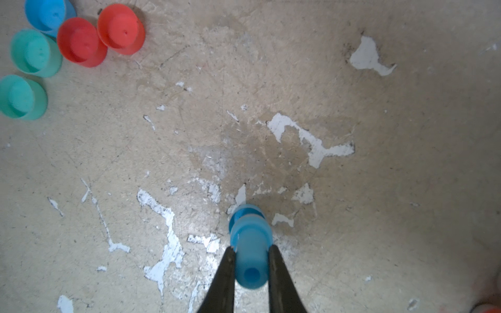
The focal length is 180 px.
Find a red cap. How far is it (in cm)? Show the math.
Location: (120, 28)
Edges: (103, 42), (137, 18)
Size in the image = √((137 − 103)² + (42 − 18)²) = 42 px
True size ≈ 2.7 cm
Depth = focal length × true size ÷ size in the image = 180 × 2.7 ÷ 42 = 11.6 cm
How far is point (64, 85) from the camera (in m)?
0.121
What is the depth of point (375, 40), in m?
0.119
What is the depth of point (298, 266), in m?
0.128
